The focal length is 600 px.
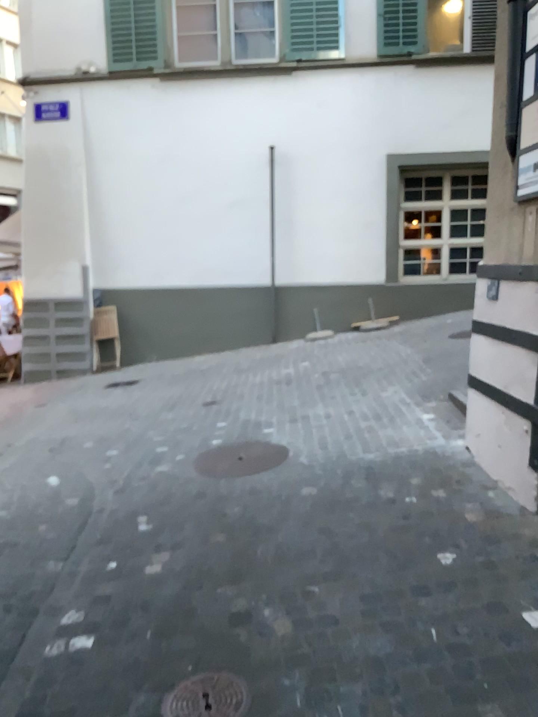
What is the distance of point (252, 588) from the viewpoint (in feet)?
8.68

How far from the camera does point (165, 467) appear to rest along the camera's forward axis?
4395 millimetres

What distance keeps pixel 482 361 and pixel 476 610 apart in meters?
1.69

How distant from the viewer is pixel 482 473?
140 inches

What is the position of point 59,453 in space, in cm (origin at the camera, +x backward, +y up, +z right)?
(-484, -83, -167)

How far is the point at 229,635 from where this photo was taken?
2.34 meters

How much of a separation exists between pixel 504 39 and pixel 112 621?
3.42 m

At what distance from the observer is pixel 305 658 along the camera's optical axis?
7.11 ft

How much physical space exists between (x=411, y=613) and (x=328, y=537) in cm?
72

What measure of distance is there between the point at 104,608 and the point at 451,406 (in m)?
3.31

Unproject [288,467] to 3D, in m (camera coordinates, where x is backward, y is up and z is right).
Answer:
(-4.07, -0.79, 0.14)

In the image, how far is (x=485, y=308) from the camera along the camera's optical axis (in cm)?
361

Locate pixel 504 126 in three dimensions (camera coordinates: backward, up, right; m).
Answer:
(-3.29, 1.22, 1.29)

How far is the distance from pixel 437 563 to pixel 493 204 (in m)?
2.00

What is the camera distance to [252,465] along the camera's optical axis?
4219 millimetres

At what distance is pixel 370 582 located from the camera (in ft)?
8.52

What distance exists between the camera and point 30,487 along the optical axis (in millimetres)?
4062

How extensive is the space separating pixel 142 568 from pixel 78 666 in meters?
0.69
